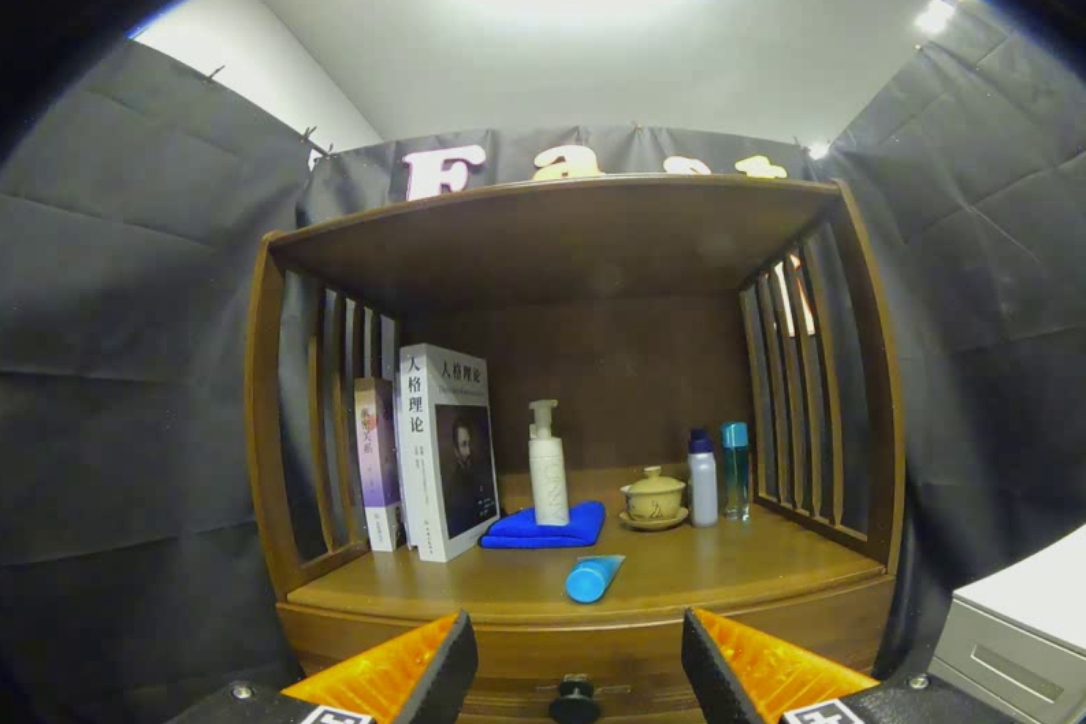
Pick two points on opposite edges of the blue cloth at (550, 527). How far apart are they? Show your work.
Physical size ≈ 14.5 cm
Edge pixels: (483, 536), (603, 521)
Apparent size = √((603 - 483)² + (536 - 521)²) = 121 px
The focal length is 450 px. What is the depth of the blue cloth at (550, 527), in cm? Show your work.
Depth = focal length × physical size / apparent size = 450 × 14.5 / 121 = 53.9 cm
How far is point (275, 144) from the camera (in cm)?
86.0
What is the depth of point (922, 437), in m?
0.942
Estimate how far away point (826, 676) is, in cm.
8.3
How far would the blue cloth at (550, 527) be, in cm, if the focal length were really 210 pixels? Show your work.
Depth = focal length × physical size / apparent size = 210 × 14.5 / 121 = 25.2 cm
